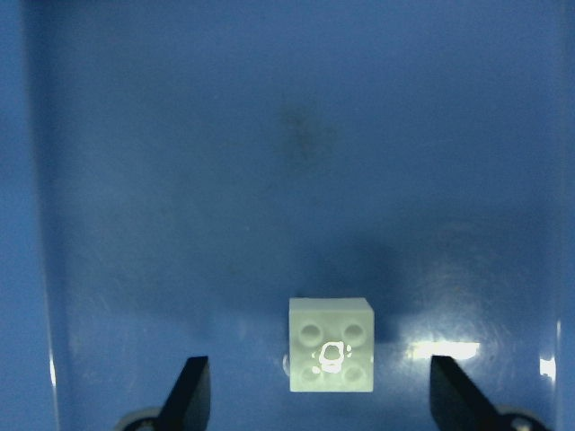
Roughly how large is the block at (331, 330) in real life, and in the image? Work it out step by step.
Physical size: about 3.7 cm
Endpoints: (331, 298), (331, 391)
Size in pixels = 391 - 298 = 93 px
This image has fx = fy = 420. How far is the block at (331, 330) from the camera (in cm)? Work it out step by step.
Depth = focal length * physical size / size in pixels = 420 * 3.7 / 93 = 16.7 cm
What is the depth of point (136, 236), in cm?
18.4
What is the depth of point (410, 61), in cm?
17.7
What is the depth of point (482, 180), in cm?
18.1
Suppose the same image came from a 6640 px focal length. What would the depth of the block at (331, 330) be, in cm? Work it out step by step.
Depth = focal length * physical size / size in pixels = 6640 * 3.7 / 93 = 264.2 cm
